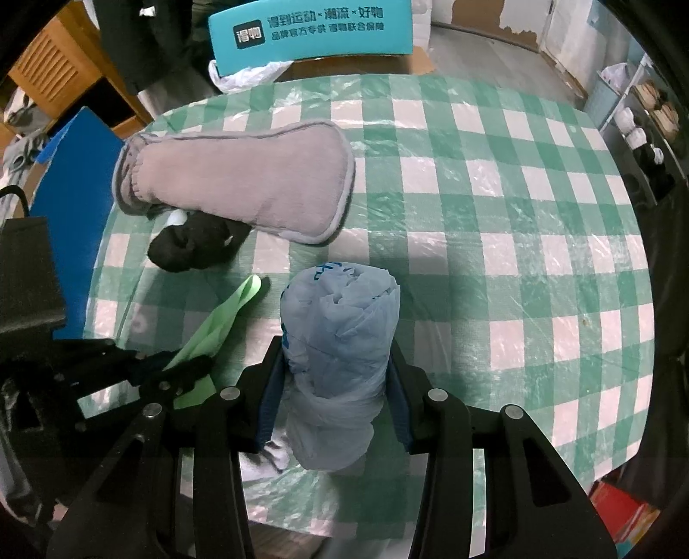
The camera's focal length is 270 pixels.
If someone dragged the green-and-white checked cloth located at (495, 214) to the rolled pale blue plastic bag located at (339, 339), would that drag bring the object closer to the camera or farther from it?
closer
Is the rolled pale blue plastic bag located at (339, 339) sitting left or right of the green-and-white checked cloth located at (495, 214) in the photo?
left
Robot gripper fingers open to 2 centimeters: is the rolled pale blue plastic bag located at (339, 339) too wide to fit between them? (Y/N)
Y
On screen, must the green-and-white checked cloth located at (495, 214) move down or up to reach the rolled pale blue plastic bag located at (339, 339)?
down
